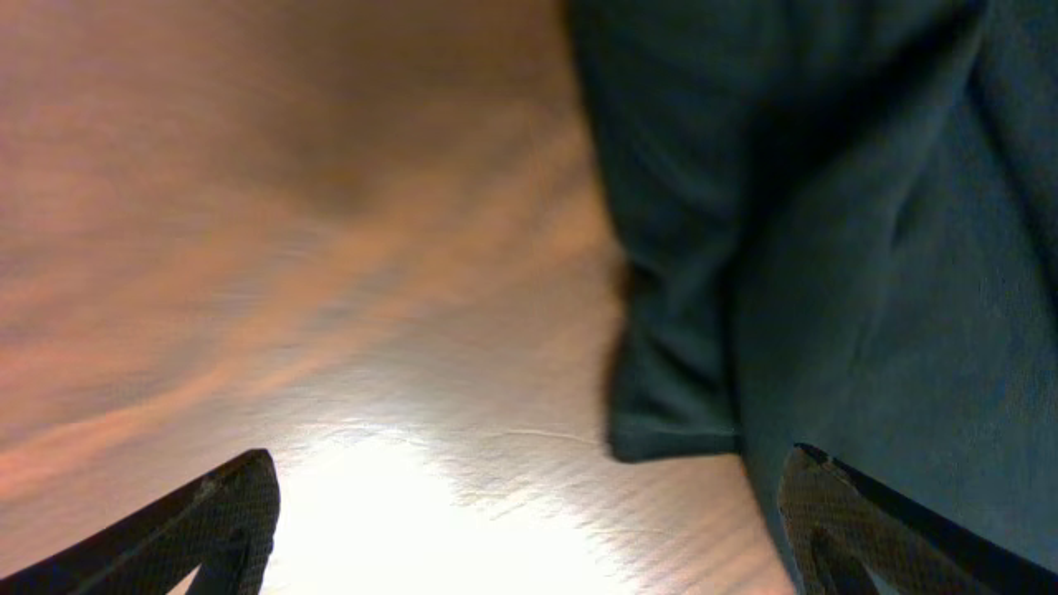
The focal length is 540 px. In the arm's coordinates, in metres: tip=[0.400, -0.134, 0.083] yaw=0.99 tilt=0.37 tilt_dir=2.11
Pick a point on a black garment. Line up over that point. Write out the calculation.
Black garment: pixel (824, 129)
Spot straight below the gripper: (480, 372)
Offset right in the picture ≈ 0.122 m
Offset up in the picture ≈ 0.085 m
Picture right, in the arm's axes = (cos(yaw), sin(yaw)) = (cos(0.99), sin(0.99)) = (0.549, 0.836)
Picture up, in the arm's axes = (-sin(yaw), cos(yaw)) = (-0.836, 0.549)
Move = offset right * picture right + offset up * picture up = 0.122 * (0.549, 0.836) + 0.085 * (-0.836, 0.549) = (-0.004, 0.149) m
New position = tip + move = (0.400, -0.134) + (-0.004, 0.149) = (0.396, 0.015) m
Length of the move = sqrt((-0.004)^2 + 0.149^2) = 0.149 m
Lined up already (within 0.02 m)? 0.149 >= 0.02, so no
